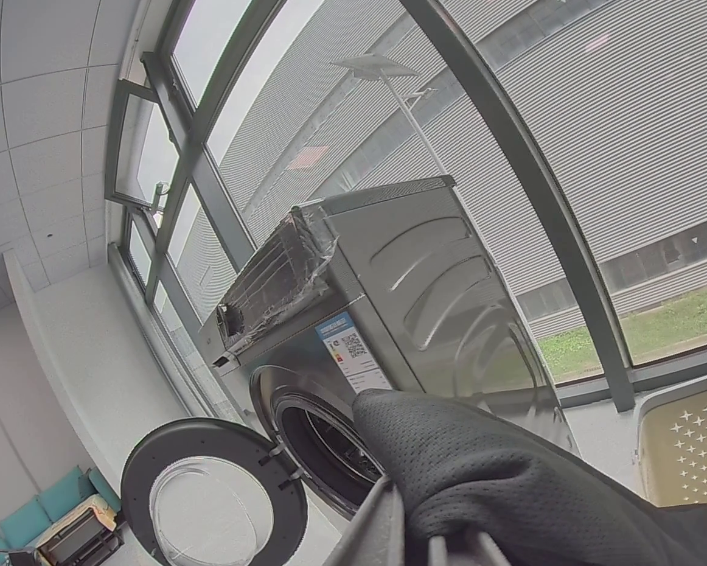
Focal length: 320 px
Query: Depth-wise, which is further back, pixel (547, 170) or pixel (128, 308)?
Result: Pixel (128, 308).
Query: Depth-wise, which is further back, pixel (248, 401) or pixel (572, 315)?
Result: Pixel (572, 315).
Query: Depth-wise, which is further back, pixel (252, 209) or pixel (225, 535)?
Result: Pixel (252, 209).
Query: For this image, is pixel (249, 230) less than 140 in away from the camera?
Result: Yes.
